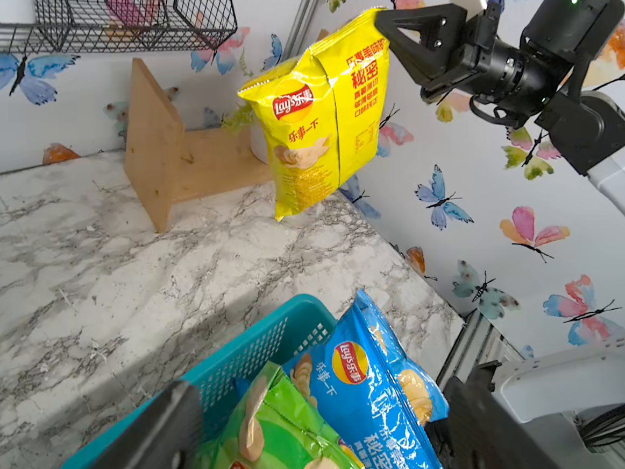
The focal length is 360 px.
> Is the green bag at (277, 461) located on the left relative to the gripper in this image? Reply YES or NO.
YES
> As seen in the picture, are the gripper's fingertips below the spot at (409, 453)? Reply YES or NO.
NO
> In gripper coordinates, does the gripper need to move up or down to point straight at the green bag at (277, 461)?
down
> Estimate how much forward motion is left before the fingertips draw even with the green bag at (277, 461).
4.7 inches
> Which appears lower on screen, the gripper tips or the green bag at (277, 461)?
the green bag at (277, 461)
